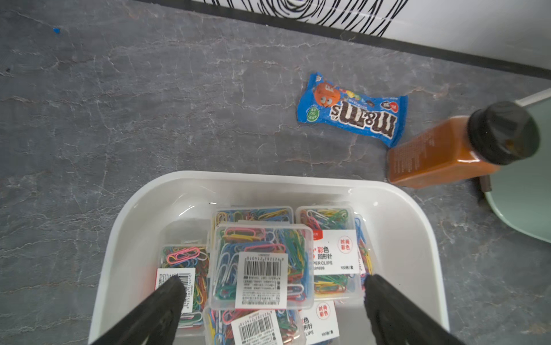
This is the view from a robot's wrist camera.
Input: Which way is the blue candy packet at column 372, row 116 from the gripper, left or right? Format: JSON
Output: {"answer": "right"}
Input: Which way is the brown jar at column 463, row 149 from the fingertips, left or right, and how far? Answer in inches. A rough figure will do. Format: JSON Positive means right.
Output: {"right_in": 6}
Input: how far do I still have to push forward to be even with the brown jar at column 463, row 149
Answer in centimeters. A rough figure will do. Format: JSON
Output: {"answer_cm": 8}
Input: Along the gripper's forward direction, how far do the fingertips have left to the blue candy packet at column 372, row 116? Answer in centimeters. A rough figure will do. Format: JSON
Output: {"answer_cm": 17}
